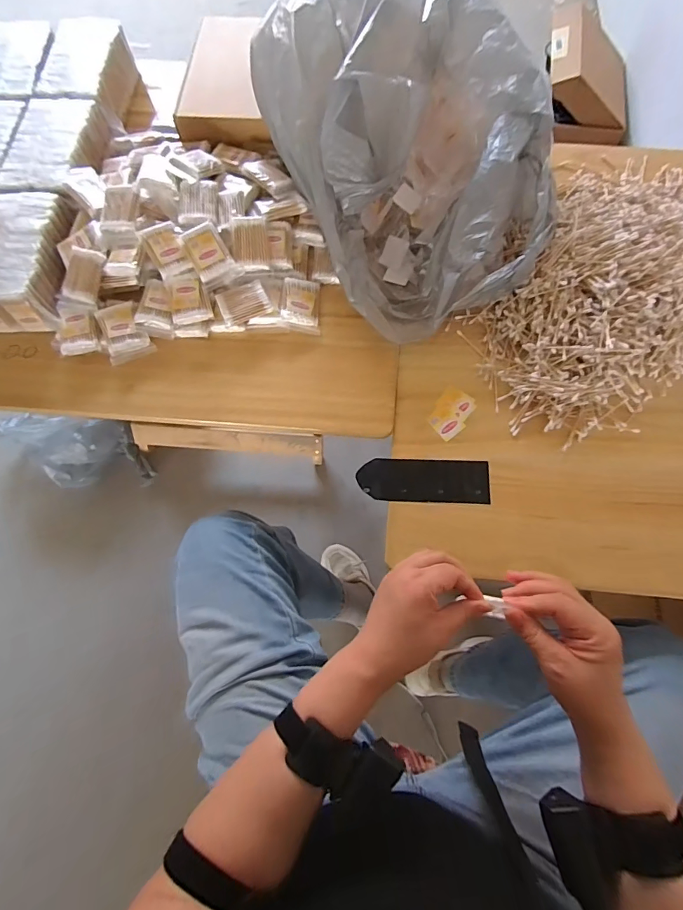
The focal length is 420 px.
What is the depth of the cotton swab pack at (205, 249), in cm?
61.8
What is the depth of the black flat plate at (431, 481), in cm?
57.5
